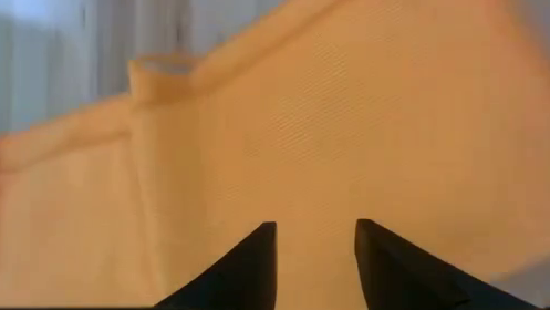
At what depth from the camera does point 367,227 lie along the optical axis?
97mm

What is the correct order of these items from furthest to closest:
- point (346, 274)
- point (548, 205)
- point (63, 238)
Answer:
point (63, 238), point (346, 274), point (548, 205)

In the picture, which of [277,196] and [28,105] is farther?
[28,105]

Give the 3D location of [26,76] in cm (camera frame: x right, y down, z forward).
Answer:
(-19.3, -6.0, 28.2)

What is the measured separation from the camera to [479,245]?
0.451 feet

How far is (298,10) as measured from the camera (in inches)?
7.32

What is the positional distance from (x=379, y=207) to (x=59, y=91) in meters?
0.238

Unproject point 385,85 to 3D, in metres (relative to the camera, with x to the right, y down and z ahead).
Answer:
(0.049, -0.031, 0.160)

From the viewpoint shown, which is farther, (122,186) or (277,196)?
(122,186)

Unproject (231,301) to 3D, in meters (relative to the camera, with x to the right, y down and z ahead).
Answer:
(-0.007, 0.025, 0.059)

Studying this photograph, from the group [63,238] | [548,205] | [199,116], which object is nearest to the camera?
[548,205]

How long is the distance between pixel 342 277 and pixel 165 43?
0.559ft

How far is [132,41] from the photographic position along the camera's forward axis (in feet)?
0.777

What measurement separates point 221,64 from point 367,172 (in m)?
0.100

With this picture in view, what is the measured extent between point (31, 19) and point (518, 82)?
0.331m

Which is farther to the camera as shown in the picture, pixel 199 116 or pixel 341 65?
pixel 199 116

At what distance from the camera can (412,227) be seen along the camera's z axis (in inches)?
5.84

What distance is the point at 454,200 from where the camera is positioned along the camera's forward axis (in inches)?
5.63

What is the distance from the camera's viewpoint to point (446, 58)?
15.1 centimetres

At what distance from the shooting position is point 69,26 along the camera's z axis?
0.874 ft

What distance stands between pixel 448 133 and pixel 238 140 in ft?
0.328

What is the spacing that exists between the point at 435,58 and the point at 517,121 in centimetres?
4.1

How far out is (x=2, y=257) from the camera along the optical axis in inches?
10.47
